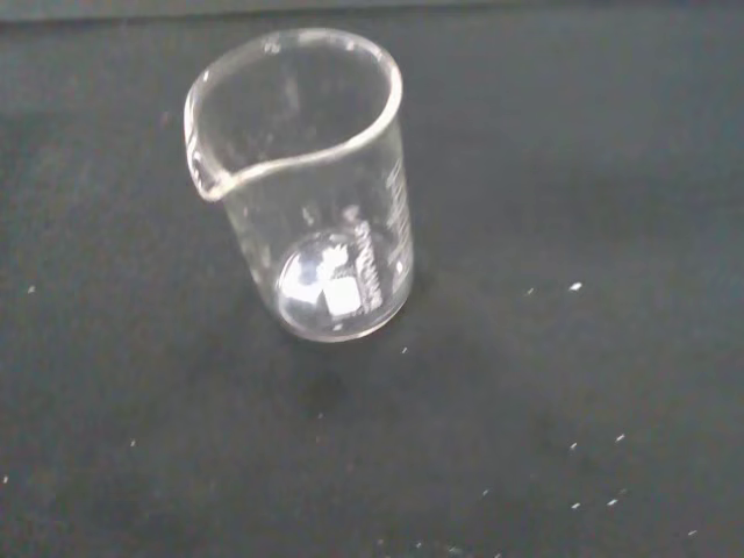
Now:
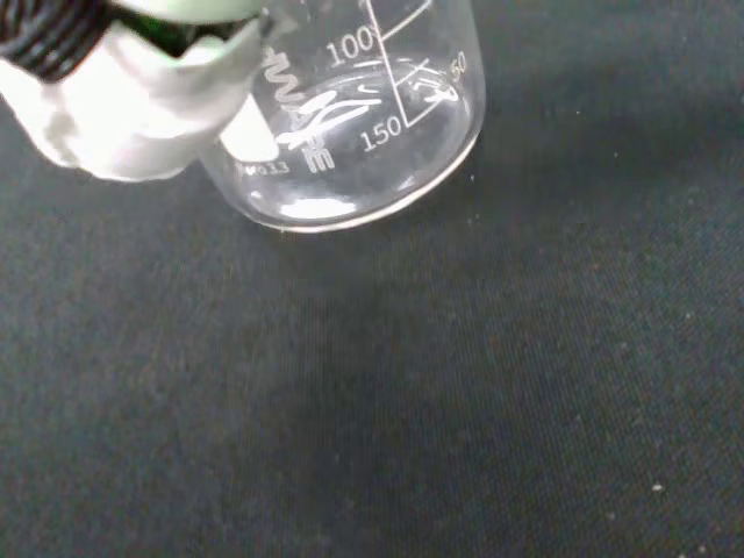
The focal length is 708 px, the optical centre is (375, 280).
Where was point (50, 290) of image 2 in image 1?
[89, 272]
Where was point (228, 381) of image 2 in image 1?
[172, 341]
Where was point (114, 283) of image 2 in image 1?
[123, 276]
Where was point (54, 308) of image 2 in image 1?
[91, 283]
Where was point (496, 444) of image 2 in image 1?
[273, 390]
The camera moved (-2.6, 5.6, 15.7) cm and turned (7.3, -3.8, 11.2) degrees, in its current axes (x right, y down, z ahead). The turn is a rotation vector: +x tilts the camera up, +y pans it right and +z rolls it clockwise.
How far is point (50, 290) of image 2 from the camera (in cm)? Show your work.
Same point in image 1: (89, 272)
Lens distortion: small
Corrected for the turn = (89, 272) rotated by (-7.3, 3.8, -11.2) degrees = (152, 412)
Parallax in y = 412 − 290 = 122 px
Pixels from centre = 412 − 280 = 132 px
Depth = (focal length × move down − pixels from centre × move ahead) / parallax = (708 × 5.6 − 132 × 15.7) / 122 = (3964.8 − 2072.4) / 122 = 1892.4 / 122 = 15.5 cm
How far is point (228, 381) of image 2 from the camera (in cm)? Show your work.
Same point in image 1: (172, 341)
Lens distortion: small
Corrected for the turn = (172, 341) rotated by (-7.3, 3.8, -11.2) degrees = (242, 465)
Parallax in y = 465 − 381 = 84 px
Pixels from centre = 465 − 280 = 185 px
Depth = (focal length × move down − pixels from centre × move ahead) / parallax = (708 × 5.6 − 185 × 15.7) / 84 = (3964.8 − 2904.5) / 84 = 1060.3 / 84 = 12.6 cm
